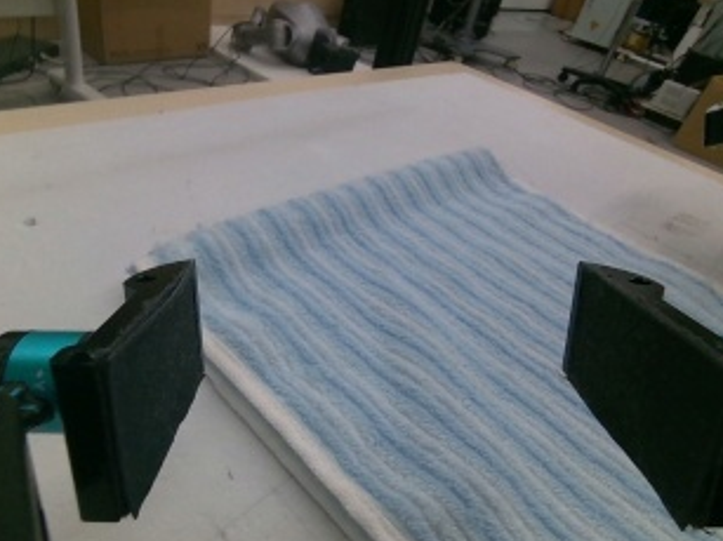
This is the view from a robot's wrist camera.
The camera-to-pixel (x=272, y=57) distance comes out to 2.449 meters.
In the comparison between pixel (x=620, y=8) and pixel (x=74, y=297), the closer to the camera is pixel (x=74, y=297).
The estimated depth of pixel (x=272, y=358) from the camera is 0.198 meters.
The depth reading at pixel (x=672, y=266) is 0.325 meters.
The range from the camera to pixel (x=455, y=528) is 0.162 meters.
